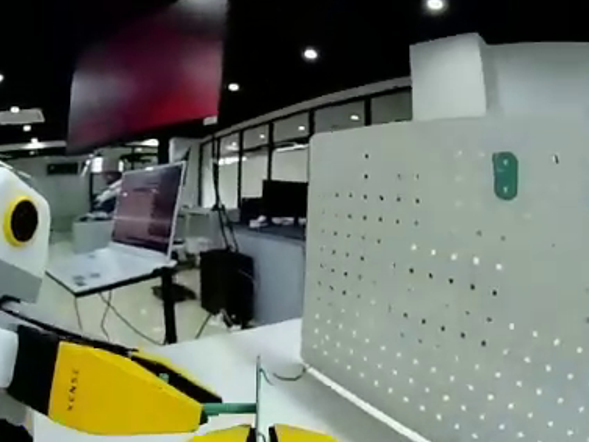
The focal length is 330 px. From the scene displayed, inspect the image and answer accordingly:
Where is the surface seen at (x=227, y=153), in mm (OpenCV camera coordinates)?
(-1281, -1337, 6296)

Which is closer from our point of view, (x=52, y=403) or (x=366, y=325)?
(x=52, y=403)

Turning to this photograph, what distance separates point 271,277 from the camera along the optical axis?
2.477 meters

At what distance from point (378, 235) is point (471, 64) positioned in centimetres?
263.4

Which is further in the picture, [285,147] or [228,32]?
[285,147]

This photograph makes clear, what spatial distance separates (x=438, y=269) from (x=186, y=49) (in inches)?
25.06

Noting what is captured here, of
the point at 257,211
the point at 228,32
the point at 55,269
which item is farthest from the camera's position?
the point at 257,211

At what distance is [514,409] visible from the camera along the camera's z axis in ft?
0.761

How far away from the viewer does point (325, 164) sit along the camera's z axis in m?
0.467

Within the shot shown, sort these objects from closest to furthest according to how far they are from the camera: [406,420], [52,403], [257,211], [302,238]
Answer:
[52,403] → [406,420] → [302,238] → [257,211]

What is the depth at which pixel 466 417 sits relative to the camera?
27.5 centimetres

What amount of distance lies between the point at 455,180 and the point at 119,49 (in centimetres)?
84.6

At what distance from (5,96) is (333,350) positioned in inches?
215.87

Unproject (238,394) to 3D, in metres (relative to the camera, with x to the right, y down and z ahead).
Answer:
(-0.077, 0.245, 0.418)

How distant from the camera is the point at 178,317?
264.6cm

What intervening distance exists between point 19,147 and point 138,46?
6.319 m

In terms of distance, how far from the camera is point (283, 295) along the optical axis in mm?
2377

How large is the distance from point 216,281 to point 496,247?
8.468ft

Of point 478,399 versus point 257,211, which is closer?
point 478,399

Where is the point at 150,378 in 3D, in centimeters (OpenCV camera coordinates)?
(-4.5, 4.9, 8.9)

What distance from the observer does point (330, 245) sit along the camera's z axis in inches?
18.15

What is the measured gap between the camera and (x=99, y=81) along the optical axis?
74.5 centimetres

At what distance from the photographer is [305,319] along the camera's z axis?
509 mm
